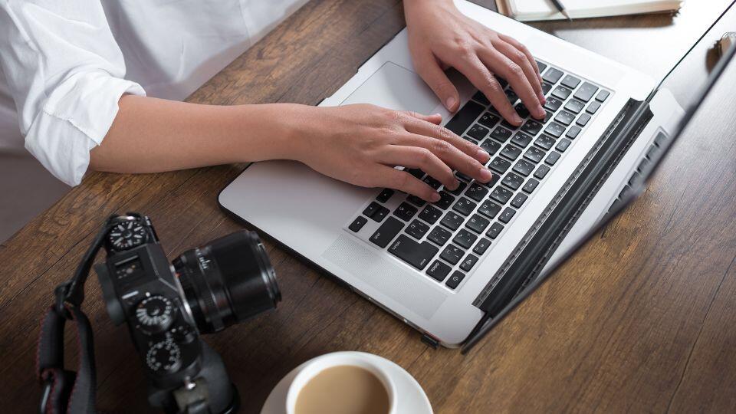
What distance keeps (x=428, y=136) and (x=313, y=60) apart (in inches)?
7.9

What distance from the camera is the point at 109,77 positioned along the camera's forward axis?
2.24ft

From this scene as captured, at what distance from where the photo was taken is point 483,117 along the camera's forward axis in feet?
2.36

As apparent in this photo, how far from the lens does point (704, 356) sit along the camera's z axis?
0.57 meters

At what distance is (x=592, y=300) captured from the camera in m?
0.59

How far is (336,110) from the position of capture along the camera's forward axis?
0.69 metres

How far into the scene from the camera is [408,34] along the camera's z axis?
31.2 inches

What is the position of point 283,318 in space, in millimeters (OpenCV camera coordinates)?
(-80, 106, 585)

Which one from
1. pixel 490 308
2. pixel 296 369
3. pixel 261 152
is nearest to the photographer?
pixel 296 369

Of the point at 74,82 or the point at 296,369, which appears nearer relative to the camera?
the point at 296,369

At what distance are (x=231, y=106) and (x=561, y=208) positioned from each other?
371 mm

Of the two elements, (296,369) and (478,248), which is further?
(478,248)

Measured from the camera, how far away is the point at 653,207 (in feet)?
2.14

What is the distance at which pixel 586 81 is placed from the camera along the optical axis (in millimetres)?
742

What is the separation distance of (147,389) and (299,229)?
0.20 m

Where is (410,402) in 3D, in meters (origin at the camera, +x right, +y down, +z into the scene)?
(0.03, 0.15, 0.46)

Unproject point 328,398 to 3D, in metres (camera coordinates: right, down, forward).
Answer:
(-0.03, 0.14, 0.46)

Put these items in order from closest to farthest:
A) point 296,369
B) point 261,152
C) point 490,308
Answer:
1. point 296,369
2. point 490,308
3. point 261,152

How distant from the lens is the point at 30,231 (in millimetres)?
640

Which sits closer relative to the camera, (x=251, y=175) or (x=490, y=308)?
(x=490, y=308)

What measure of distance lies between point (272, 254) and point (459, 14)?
41 centimetres

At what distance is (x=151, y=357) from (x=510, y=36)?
0.58m

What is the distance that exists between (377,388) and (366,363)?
2cm
